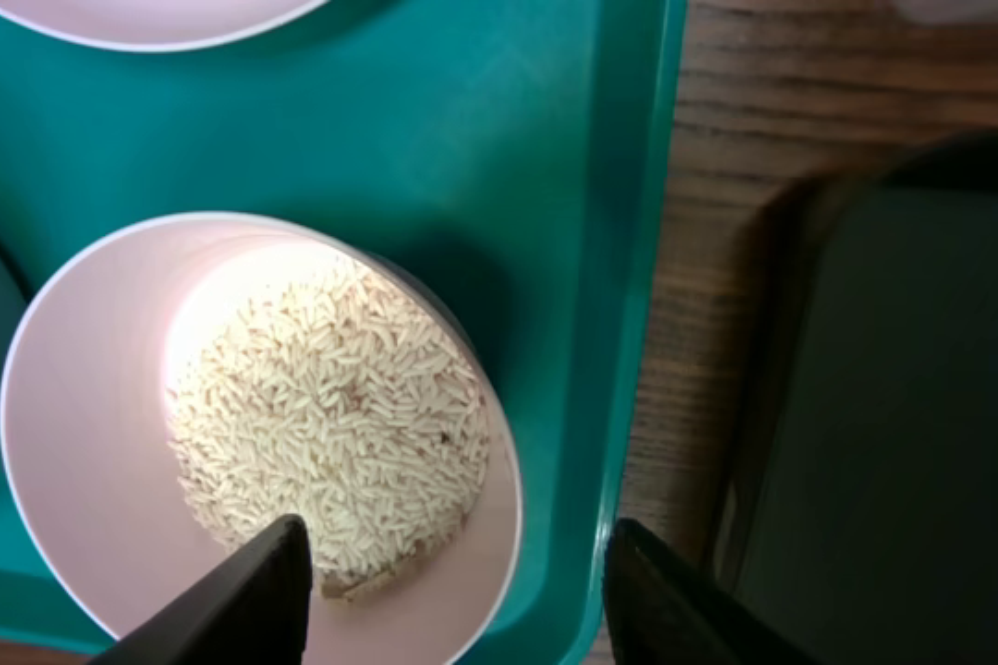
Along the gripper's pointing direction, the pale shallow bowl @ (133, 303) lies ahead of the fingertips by 61 mm.
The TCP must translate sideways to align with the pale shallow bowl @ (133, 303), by 78 mm left.
